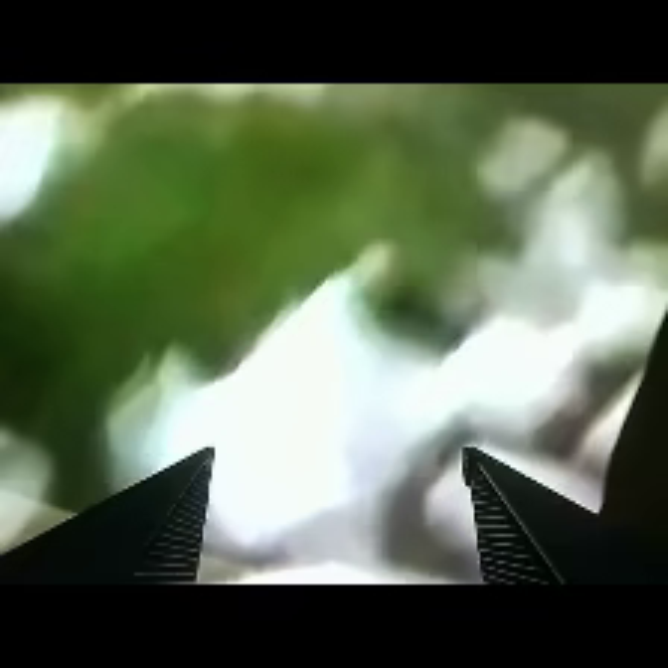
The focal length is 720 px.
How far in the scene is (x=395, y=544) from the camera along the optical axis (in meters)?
0.283

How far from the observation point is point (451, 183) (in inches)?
10.84

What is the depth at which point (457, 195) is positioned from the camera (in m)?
0.276

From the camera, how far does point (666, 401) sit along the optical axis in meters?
0.283

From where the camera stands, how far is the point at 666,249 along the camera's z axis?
0.281m

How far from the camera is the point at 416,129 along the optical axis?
0.896 ft
